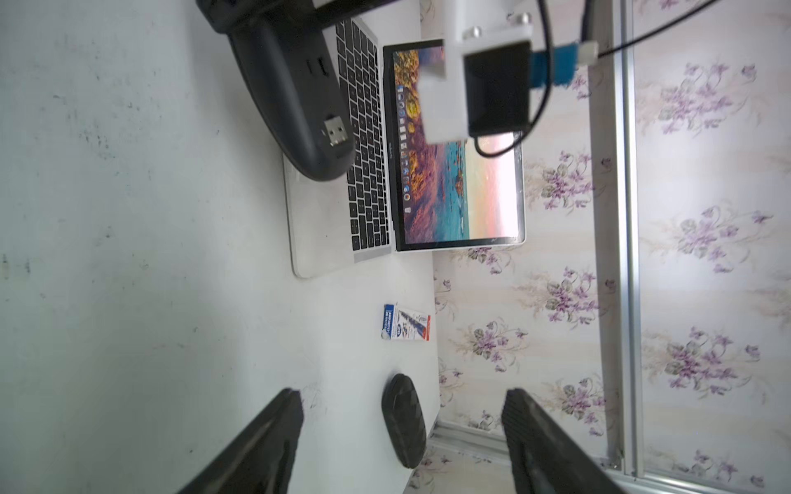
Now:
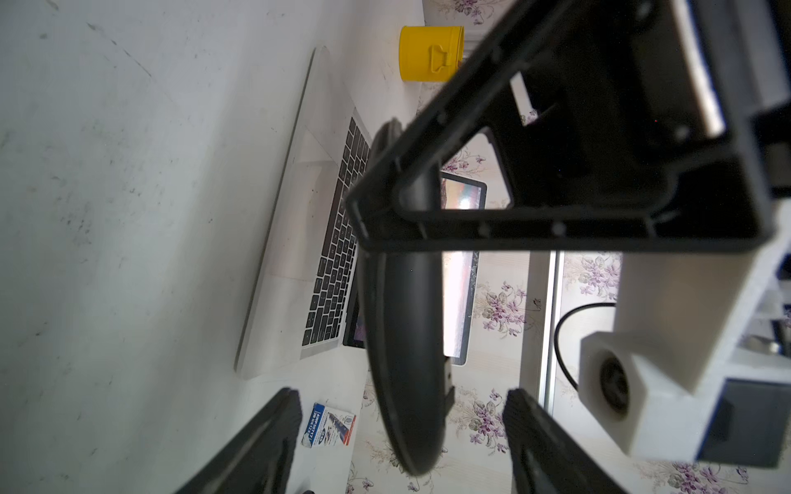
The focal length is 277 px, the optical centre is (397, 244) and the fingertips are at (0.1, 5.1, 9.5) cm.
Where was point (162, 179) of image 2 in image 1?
[153, 92]
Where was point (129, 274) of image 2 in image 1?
[160, 185]
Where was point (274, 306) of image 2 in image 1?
[310, 212]
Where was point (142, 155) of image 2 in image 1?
[124, 68]
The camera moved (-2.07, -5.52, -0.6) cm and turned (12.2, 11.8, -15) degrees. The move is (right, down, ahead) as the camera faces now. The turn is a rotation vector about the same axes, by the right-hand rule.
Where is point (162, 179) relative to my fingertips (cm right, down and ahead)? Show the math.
In image 1: (153, 92)
Lens distortion: small
With the camera's turn undone = (153, 92) rotated by (-12.2, -11.8, 15) degrees = (120, 71)
Disparity in y = 71 - 179 = -108 px
Pixels from centre = 71 - 244 = -173 px
Depth = (focal length * move down - pixels from centre * move ahead) / disparity = (277 * (-5.52) - (-173) * (-0.6)) / (-108) = (-1529.04 - 103.8) / (-108) = -1632.84 / (-108) = 15.1 cm
Right of the camera ~ -12.9 cm
Down from the camera ~ -3.3 cm
From the fingertips = (right, down, depth) - fingertips = (-12.9, -3.3, 15.1) - (0.1, 5.1, 9.5) = (-13.0, -8.4, 5.6) cm
Is that point where the fingertips would close? no
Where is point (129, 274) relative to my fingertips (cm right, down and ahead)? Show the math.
In image 1: (160, 185)
Lens distortion: small
With the camera's turn undone = (160, 185) rotated by (-12.2, -11.8, 15) degrees = (78, 161)
Disparity in y = 161 - 274 = -113 px
Pixels from centre = 161 - 244 = -83 px
Depth = (focal length * move down - pixels from centre * move ahead) / disparity = (277 * (-5.52) - (-83) * (-0.6)) / (-113) = (-1529.04 - 49.8) / (-113) = -1578.84 / (-113) = 14.0 cm
Right of the camera = (x - centre x) * depth / focal length = (129 - 397) * 14.0 / 277 = -13.5 cm
Down from the camera = (y - centre y) * depth / focal length = (274 - 244) * 14.0 / 277 = 1.5 cm
From the fingertips = (right, down, depth) - fingertips = (-13.5, 1.5, 14.0) - (0.1, 5.1, 9.5) = (-13.6, -3.6, 4.5) cm
Is that point where the fingertips would close? no
